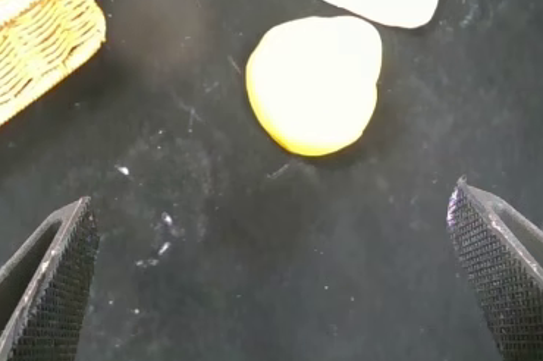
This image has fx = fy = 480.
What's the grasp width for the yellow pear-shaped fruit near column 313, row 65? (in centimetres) 6.7
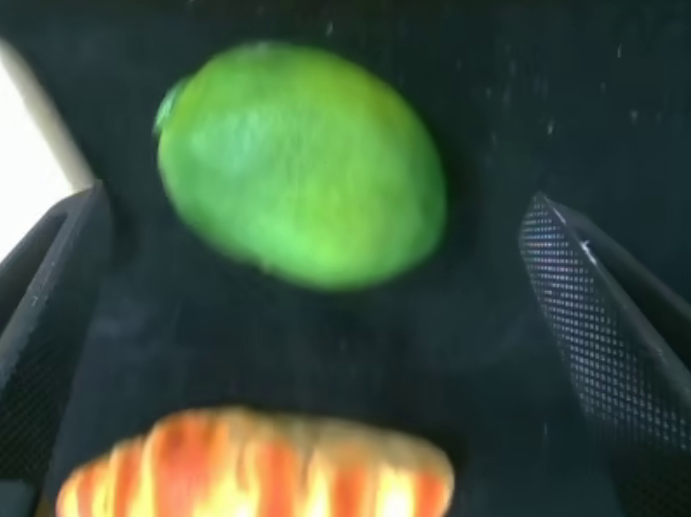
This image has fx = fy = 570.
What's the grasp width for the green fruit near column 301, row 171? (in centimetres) 5.7
